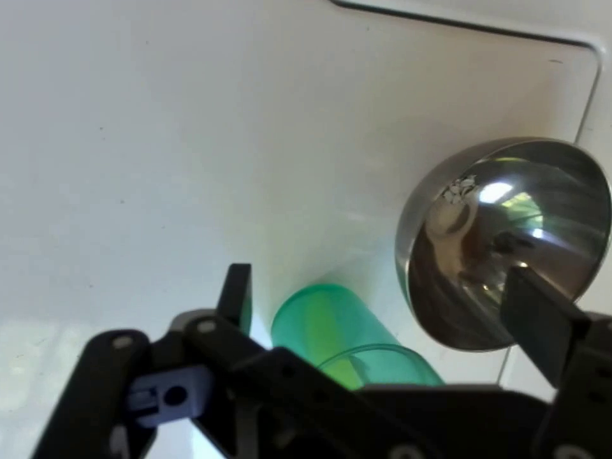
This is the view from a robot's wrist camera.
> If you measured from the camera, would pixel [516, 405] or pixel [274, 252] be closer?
pixel [516, 405]
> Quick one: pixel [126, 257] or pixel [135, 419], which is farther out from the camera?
pixel [126, 257]
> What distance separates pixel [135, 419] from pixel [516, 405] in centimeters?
approximately 7.7 cm
